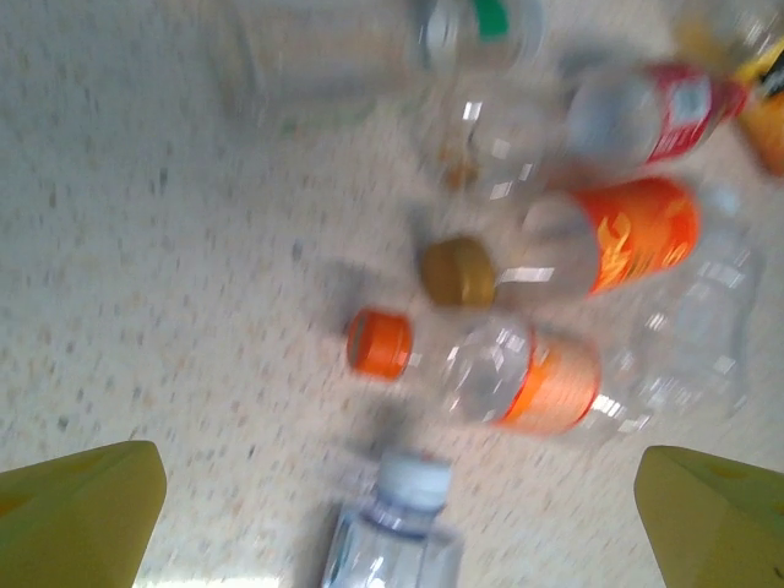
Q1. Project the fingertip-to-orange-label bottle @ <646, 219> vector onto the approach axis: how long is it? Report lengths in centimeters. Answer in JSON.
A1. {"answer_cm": 16.8}

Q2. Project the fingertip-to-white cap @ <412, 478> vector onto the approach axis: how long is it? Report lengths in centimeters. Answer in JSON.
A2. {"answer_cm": 7.7}

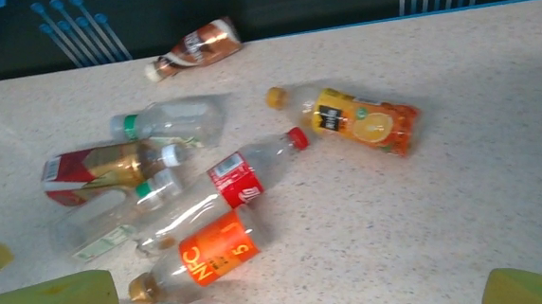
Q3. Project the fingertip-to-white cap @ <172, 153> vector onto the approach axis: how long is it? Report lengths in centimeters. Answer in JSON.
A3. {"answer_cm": 37.0}

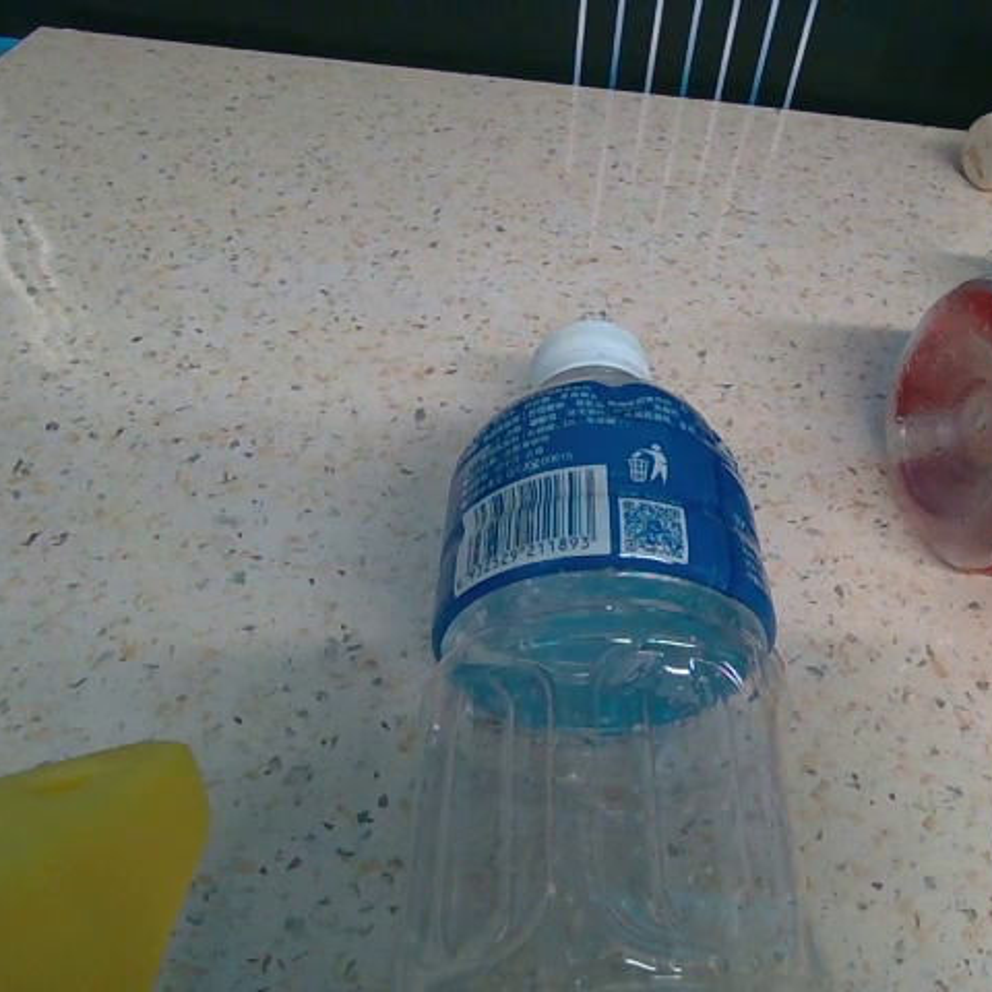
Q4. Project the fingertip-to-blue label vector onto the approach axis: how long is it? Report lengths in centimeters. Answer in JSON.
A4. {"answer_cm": 5.9}

